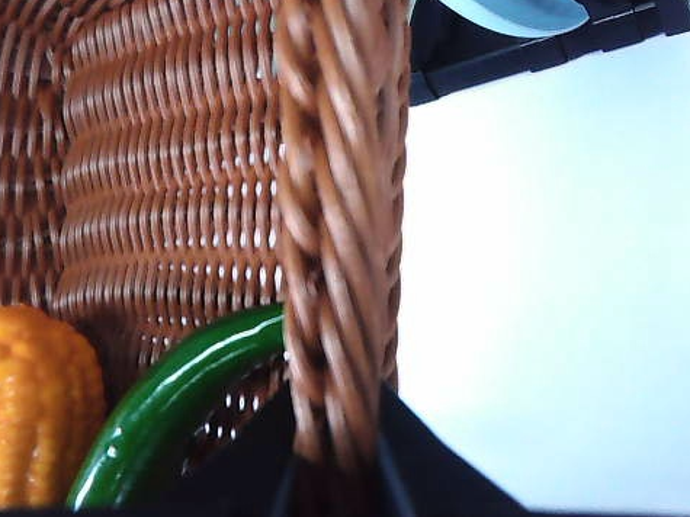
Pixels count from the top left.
Between the basket at (337, 157) and the surface at (15, 153), the distance is 7 inches.
From the dark green glossy cucumber at (170, 404) to the orange-yellow bumpy corn cob at (3, 411) it is 2 inches.
From the viewpoint of this photo, the dark green glossy cucumber at (170, 404) is 6 inches away.
